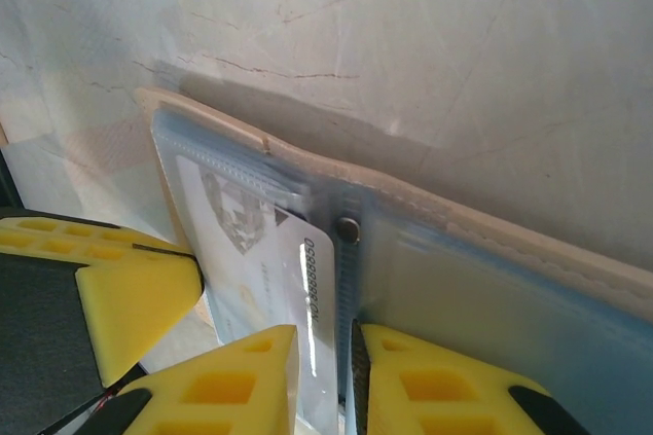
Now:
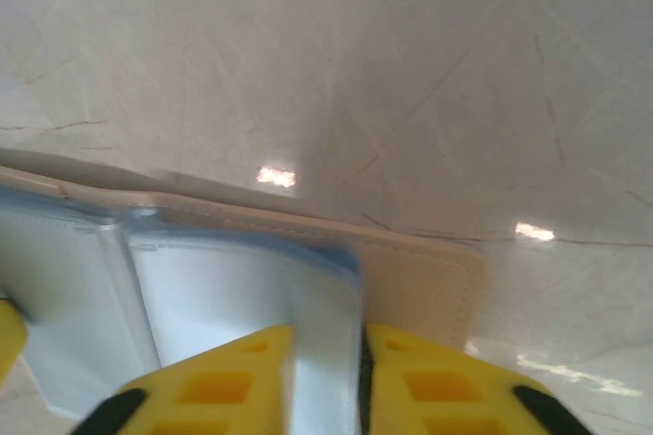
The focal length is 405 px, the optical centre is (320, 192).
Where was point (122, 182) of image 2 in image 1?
[351, 150]
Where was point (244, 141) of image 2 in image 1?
[540, 134]
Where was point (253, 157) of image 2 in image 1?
[545, 160]
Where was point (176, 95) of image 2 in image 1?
[464, 57]
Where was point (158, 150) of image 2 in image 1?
[410, 123]
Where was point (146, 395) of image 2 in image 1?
on the gripper
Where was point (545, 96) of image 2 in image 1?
out of view
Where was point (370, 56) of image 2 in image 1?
out of view
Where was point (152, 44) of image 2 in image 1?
out of view
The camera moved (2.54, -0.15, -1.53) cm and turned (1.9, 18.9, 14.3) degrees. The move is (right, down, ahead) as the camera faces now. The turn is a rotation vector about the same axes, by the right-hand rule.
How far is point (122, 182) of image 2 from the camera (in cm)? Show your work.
Match in image 1: (351, 150)
Lens distortion: small
Corrected for the turn = (351, 150) rotated by (-1.9, -18.9, -14.3) degrees = (206, 173)
Shift in x = 206 - 122 = 84 px
Pixels from centre = 206 - 320 = -114 px
Depth = (focal length * move right - pixels from centre * move ahead) / shift = (405 * 2.54 - (-114) * (-1.53)) / 84 = (1028.7 - 174.42) / 84 = 854.28 / 84 = 10.2 cm
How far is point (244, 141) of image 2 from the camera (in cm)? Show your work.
Match in image 1: (540, 134)
Lens distortion: small
Corrected for the turn = (540, 134) rotated by (-1.9, -18.9, -14.3) degrees = (373, 122)
Shift in x = 373 - 244 = 129 px
Pixels from centre = 373 - 320 = 53 px
Depth = (focal length * move right - pixels from centre * move ahead) / shift = (405 * 2.54 - 53 * (-1.53)) / 129 = (1028.7 - (-81.09)) / 129 = 1109.79 / 129 = 8.6 cm
